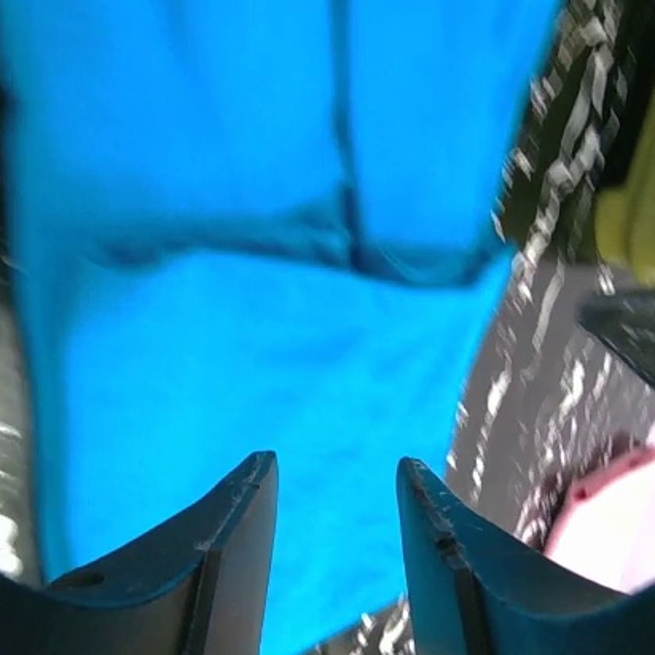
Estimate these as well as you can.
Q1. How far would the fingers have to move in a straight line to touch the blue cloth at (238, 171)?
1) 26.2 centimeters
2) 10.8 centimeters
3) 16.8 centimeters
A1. 2

